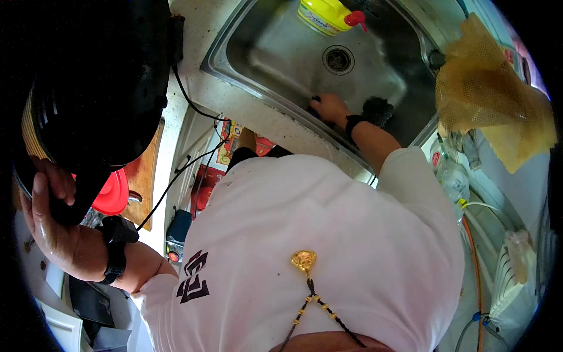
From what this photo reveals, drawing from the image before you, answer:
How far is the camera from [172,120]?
0.388m

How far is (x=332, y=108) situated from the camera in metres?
0.433

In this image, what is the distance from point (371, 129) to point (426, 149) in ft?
0.870

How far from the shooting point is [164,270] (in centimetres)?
24.0

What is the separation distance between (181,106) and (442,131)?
750mm

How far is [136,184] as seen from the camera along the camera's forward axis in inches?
18.97

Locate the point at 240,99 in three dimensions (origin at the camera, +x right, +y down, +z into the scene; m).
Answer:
(-0.109, -0.208, 0.374)

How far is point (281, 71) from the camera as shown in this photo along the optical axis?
491mm

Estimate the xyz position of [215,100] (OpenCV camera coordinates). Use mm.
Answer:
(-173, -213, 372)

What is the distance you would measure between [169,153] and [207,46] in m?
0.323

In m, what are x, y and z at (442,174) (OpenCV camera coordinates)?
(0.515, -0.047, 0.432)

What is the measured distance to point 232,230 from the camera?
0.590 feet

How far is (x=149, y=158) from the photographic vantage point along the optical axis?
42.6 centimetres

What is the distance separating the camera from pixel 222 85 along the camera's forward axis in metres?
0.347

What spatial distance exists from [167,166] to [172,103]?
8.09 inches

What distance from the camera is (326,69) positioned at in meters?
0.499
